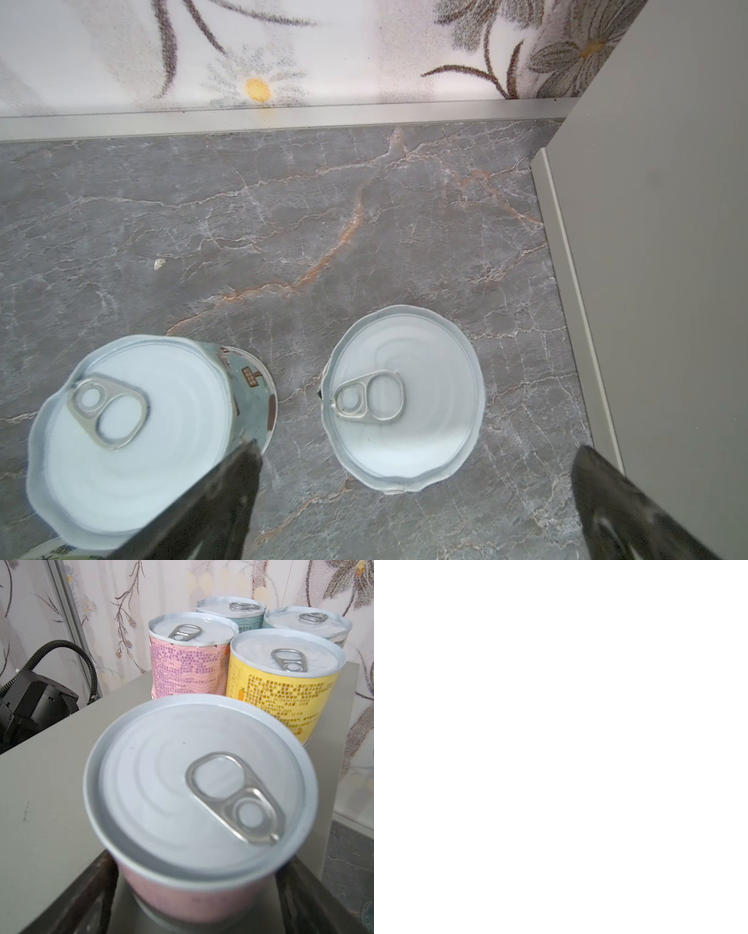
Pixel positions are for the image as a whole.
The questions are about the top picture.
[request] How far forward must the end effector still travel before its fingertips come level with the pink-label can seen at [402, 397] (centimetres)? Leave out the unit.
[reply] 4.3
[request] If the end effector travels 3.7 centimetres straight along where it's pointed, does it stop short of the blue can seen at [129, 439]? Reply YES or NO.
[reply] NO.
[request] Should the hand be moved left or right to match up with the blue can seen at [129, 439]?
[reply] left
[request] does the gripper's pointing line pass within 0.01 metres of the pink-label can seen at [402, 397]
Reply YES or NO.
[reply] NO.
